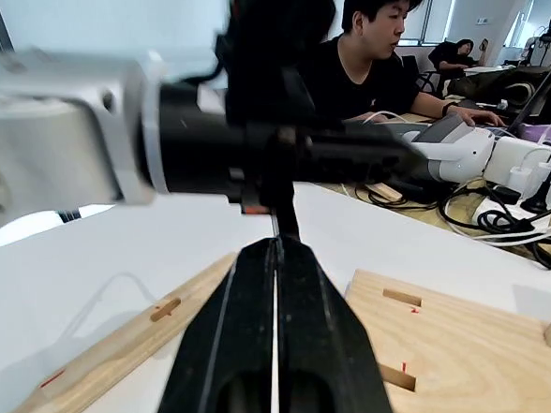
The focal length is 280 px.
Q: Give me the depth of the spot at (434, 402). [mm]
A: Somewhere near 190 mm.
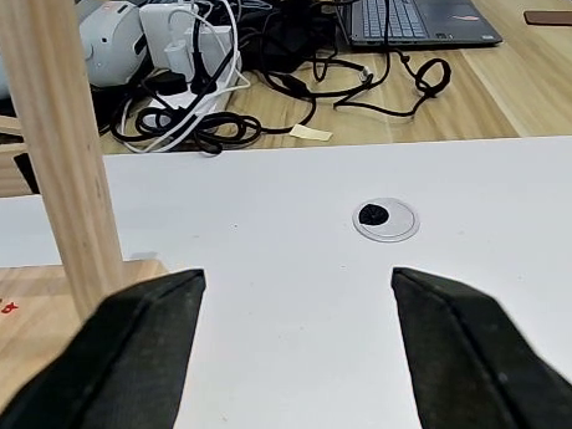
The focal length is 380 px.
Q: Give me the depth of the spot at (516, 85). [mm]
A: Somewhere near 533 mm.
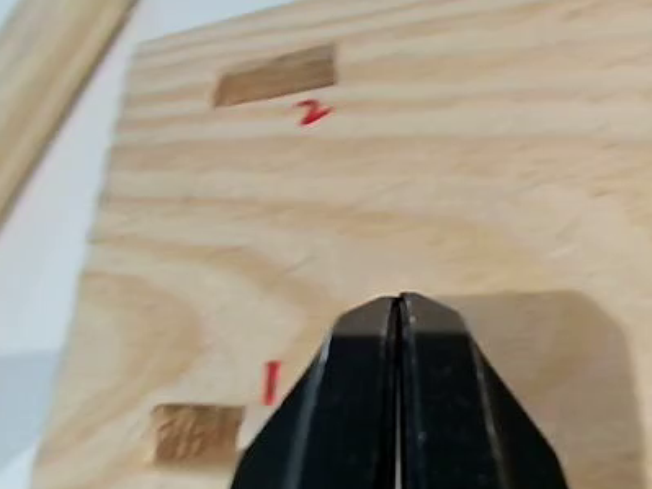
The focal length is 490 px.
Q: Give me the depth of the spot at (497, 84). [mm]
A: Somewhere near 119 mm.
